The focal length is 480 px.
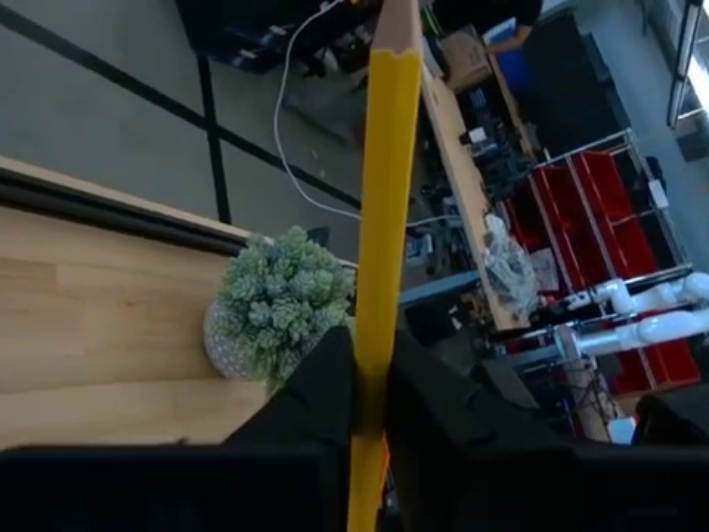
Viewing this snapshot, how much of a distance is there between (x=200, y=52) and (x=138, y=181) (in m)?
0.900

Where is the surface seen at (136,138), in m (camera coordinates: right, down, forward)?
(-0.750, -0.439, 1.602)

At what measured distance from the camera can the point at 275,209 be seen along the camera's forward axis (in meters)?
2.291

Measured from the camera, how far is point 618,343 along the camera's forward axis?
208.4 cm

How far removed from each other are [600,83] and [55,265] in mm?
4788

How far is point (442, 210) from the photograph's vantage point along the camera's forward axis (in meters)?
3.983

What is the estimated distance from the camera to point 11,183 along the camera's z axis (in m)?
0.323

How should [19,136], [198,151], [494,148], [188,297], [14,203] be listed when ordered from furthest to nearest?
1. [494,148]
2. [198,151]
3. [19,136]
4. [188,297]
5. [14,203]

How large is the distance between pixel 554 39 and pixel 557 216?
5.193 feet

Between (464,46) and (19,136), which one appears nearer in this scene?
(19,136)

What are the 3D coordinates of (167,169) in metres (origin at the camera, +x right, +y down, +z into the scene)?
(-0.676, -0.349, 1.692)

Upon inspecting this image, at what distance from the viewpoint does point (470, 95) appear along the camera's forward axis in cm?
313.5

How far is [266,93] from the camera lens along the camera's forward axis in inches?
101.56

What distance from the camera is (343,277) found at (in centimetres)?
44.0

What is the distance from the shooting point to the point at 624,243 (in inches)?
162.43

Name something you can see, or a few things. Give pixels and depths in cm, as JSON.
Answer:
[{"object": "small potted plant", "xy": [279, 302], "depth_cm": 39.1}]

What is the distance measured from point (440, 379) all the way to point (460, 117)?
3.079m

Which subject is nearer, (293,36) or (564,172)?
(293,36)
